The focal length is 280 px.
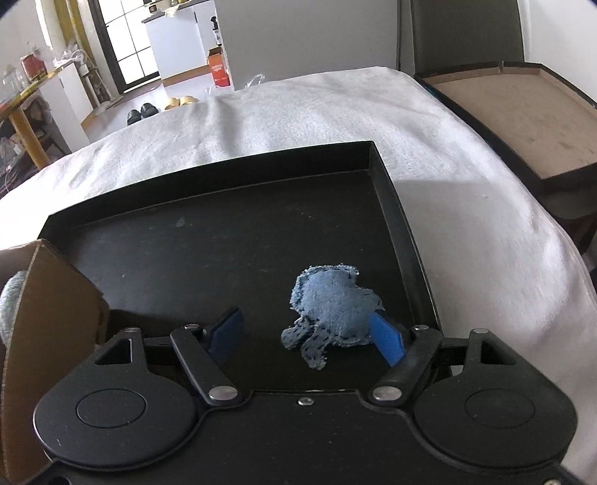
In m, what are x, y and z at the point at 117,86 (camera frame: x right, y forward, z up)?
(-2.102, 2.160, 1.760)

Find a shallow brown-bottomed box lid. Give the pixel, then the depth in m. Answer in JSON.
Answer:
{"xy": [514, 111], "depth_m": 0.330}

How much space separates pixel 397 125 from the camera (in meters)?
0.304

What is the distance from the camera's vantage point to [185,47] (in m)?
1.780

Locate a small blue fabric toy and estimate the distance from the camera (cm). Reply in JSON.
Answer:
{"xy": [328, 309], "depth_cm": 14.0}

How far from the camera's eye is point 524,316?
0.467 feet

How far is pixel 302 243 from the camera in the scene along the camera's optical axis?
210mm

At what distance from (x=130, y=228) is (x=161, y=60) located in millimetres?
2534

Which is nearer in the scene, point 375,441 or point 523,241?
point 375,441

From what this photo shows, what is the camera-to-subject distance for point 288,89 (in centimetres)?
41.5

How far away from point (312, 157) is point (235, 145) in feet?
0.477

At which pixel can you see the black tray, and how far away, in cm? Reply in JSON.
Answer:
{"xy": [223, 231], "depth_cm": 22.5}

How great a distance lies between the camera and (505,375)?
0.053 m

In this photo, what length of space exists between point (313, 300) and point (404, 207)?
13.0 centimetres

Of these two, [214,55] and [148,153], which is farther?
[214,55]

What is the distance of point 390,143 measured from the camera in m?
0.285

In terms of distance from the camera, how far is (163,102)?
1.733 metres

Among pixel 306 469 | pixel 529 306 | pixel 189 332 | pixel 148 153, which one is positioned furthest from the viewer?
pixel 148 153

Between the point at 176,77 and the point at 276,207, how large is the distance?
8.427ft

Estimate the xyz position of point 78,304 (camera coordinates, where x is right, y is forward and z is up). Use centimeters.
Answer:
(-15.7, 13.9, -4.1)
